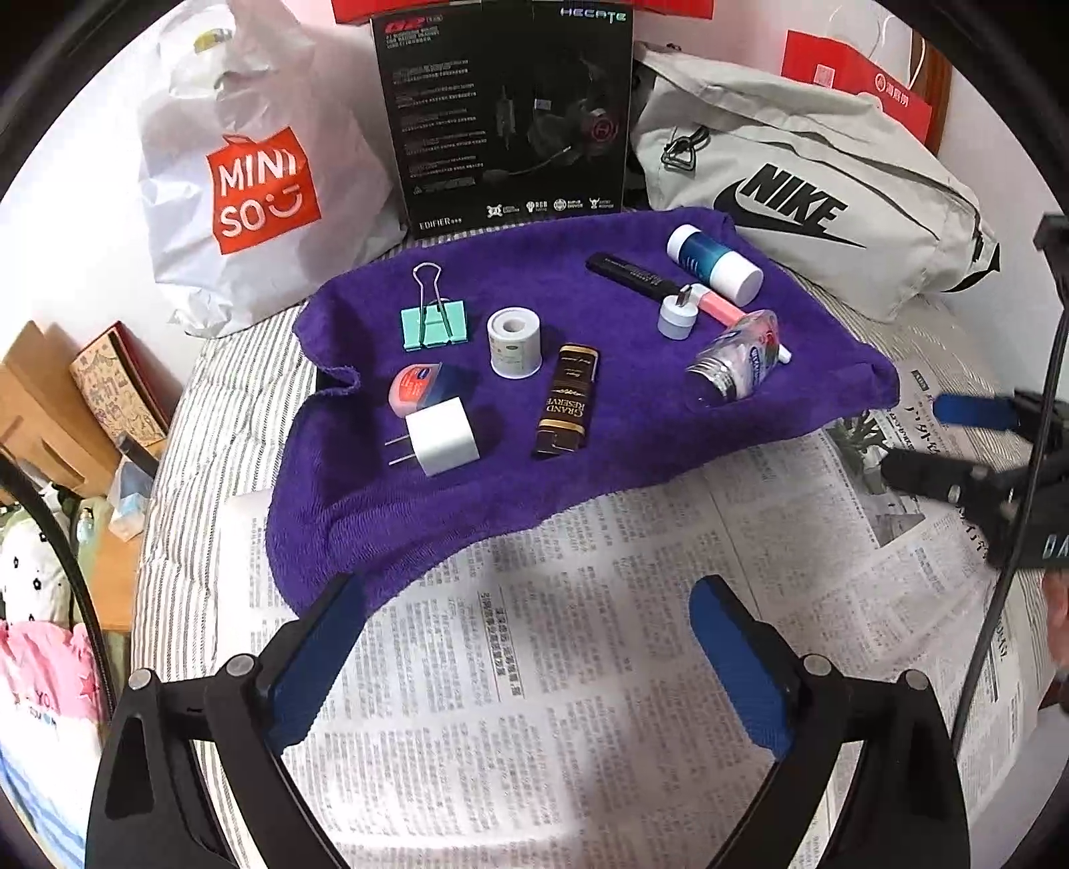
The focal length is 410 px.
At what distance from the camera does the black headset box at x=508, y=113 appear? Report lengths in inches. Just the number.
9.9
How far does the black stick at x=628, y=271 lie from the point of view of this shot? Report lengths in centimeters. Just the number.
27.3
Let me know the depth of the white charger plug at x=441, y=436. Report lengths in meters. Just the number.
0.185
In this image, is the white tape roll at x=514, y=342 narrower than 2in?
yes
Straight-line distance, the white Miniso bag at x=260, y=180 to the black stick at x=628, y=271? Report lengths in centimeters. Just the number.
27.7
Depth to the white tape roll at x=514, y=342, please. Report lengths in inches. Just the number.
8.3
